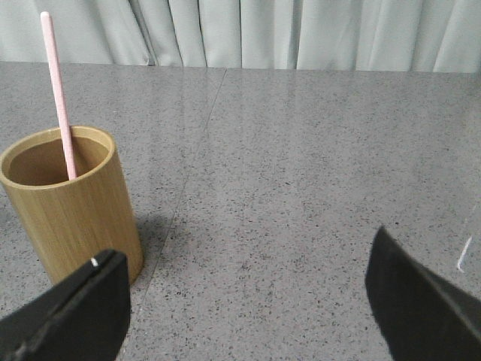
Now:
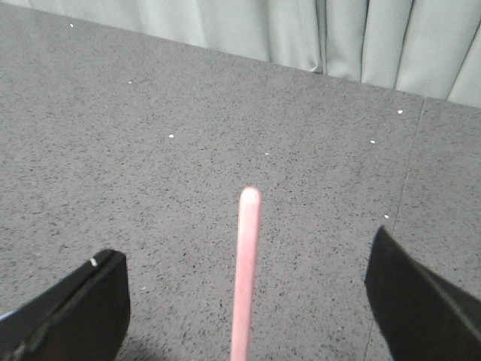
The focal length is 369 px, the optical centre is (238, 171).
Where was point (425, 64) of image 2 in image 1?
[219, 43]
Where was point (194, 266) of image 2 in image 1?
hidden
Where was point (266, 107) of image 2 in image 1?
[112, 89]
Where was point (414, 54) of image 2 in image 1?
[210, 38]
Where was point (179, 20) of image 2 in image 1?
[31, 45]
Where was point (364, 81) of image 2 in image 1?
[185, 65]
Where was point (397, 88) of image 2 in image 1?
[208, 65]
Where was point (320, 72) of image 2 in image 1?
[153, 64]
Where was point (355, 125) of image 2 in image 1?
[179, 88]
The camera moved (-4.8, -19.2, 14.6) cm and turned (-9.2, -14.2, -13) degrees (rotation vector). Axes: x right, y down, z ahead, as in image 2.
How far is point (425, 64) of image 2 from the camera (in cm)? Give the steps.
Same point in image 1: (219, 43)
Lens distortion: small
Without the rotation = (219, 43) rotated by (9.2, 14.2, 13) degrees = (353, -23)
Disparity in y = -23 - 64 = -87 px
Pixels from centre = -23 - 171 = -194 px
Depth = (focal length * move down - pixels from centre * move ahead) / disparity = (369 * (-19.2) - (-194) * 14.6) / (-87) = (-7084.8 - (-2832.4)) / (-87) = -4252.4 / (-87) = 48.9 cm
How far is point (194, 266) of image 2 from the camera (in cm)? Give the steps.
Same point in image 1: hidden, so can't triangulate
Depth ~ 34.1 cm
